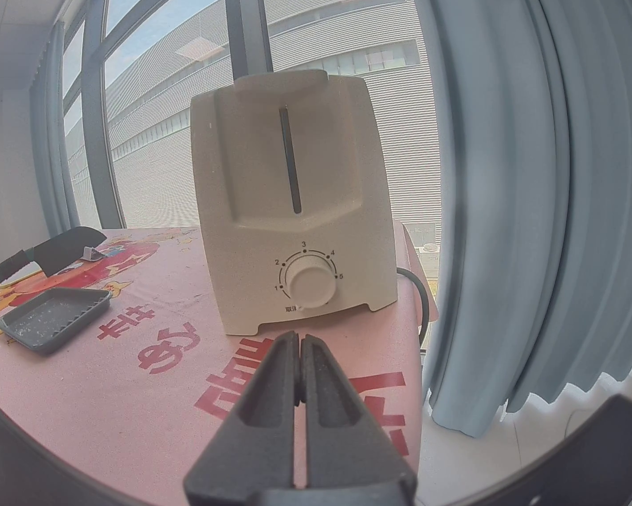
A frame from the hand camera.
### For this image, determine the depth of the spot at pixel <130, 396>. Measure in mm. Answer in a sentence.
The photo places the spot at pixel <130, 396> at a depth of 102 mm.

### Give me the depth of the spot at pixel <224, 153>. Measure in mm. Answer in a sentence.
The photo places the spot at pixel <224, 153> at a depth of 118 mm.

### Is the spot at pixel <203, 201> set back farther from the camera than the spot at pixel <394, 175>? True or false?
false

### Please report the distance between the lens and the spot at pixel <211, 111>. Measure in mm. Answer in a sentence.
By my estimate, the spot at pixel <211, 111> is 109 mm from the camera.

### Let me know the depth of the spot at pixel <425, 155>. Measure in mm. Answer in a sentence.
Seen from the camera, the spot at pixel <425, 155> lies at a depth of 566 mm.

